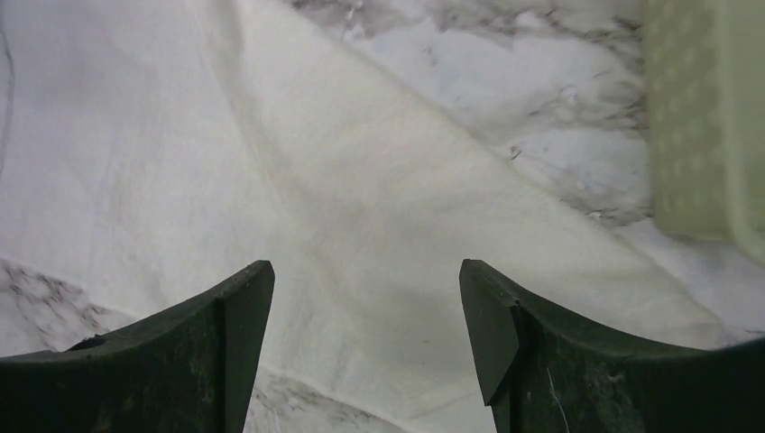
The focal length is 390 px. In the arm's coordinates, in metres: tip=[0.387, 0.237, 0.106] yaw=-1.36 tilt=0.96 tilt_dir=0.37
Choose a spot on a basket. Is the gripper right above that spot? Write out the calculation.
Basket: pixel (705, 33)
Going straight down, the gripper lands at: (407, 257)
Error right in the picture: about 0.128 m
Error up in the picture: about 0.087 m
Picture right, in the arm's axes = (cos(yaw), sin(yaw)) = (cos(-1.36), sin(-1.36)) = (0.209, -0.978)
Picture up, in the arm's axes = (-sin(yaw), cos(yaw)) = (0.978, 0.209)
Move = error right * picture right + error up * picture up = 0.128 * (0.209, -0.978) + 0.087 * (0.978, 0.209) = (0.112, -0.107) m
Goal = tip + move = (0.387, 0.237) + (0.112, -0.107) = (0.499, 0.130) m
Distance to move = sqrt(0.112^2 + (-0.107)^2) = 0.155 m
Lined up (within 0.02 m)? 0.155 >= 0.02, so no
